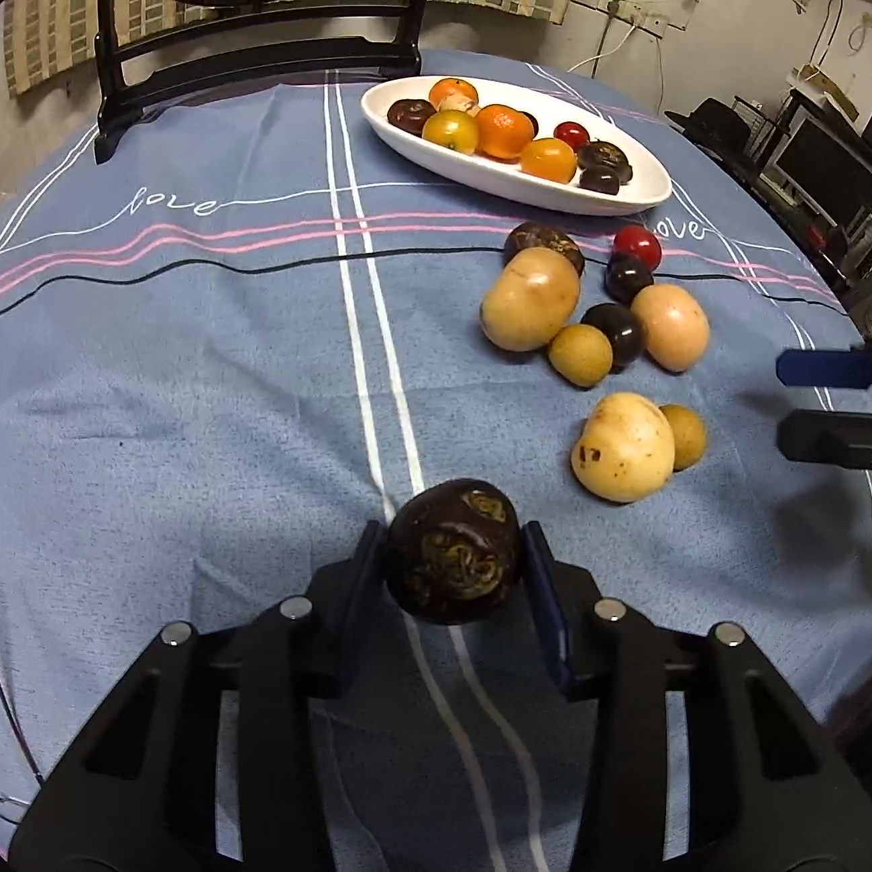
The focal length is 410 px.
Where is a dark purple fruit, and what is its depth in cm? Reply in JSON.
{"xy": [453, 540], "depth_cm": 10.5}
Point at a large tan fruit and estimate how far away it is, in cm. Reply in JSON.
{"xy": [531, 301], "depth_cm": 14.6}
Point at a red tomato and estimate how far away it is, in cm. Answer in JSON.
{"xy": [636, 240], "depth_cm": 21.0}
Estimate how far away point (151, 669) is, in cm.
5.0
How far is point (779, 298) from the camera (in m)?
0.25
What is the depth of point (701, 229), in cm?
27.7
